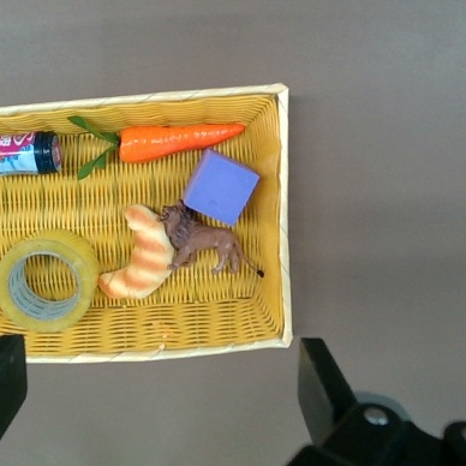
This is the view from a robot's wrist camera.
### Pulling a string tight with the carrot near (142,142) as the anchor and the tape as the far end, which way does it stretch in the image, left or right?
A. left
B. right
A. left

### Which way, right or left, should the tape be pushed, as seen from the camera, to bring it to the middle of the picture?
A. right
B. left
A. right

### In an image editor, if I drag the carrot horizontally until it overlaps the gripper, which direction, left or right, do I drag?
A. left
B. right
B. right

